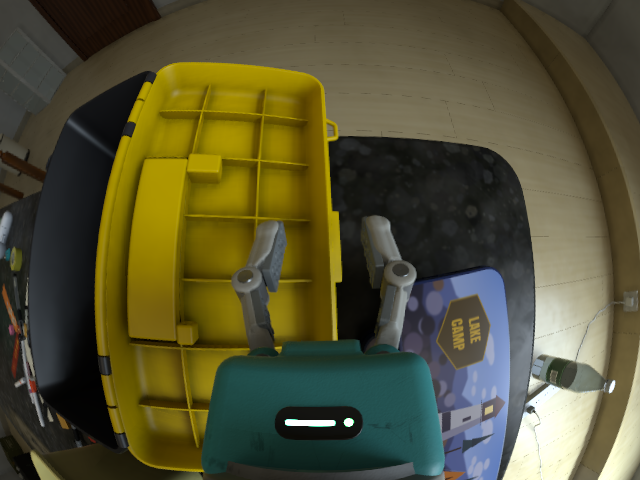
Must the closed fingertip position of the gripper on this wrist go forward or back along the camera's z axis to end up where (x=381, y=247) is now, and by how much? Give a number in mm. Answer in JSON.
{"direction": "back", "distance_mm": 18}

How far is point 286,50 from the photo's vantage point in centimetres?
81.5

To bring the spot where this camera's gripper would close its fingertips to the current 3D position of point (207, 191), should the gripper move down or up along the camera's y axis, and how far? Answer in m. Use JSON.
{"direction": "up", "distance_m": 0.034}

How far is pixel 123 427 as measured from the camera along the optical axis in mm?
83

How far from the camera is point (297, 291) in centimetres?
16.4

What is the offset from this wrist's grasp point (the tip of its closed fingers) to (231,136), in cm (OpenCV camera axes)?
(-6.9, -8.0, 5.1)

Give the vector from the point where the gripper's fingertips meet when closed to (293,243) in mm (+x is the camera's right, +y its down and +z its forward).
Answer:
(-20, 1, 50)

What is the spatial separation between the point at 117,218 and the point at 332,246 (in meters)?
0.133

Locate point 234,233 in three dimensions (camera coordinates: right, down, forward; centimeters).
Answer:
(-5.7, -0.4, 15.8)

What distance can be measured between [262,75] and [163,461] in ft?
0.936

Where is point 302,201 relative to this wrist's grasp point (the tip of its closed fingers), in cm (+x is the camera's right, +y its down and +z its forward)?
(-1.4, -2.9, 5.7)

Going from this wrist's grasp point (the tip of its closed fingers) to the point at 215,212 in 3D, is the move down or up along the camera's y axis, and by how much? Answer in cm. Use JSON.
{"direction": "up", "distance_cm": 2.0}

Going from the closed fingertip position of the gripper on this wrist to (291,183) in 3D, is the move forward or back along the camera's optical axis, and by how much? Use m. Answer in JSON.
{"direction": "forward", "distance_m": 0.059}

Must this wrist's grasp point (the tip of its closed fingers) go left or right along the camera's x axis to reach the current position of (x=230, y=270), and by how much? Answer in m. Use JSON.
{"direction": "left", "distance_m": 0.059}

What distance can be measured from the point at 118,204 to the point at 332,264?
136mm

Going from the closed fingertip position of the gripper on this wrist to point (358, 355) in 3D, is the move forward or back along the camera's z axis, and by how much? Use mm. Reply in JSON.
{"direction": "back", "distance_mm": 61}

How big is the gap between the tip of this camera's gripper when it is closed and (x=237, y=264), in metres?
0.067

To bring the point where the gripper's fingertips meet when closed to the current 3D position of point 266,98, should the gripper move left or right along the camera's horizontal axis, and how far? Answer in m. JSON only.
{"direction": "left", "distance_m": 0.047}

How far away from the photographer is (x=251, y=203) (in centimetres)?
16.6

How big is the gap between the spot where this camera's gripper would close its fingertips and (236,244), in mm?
68
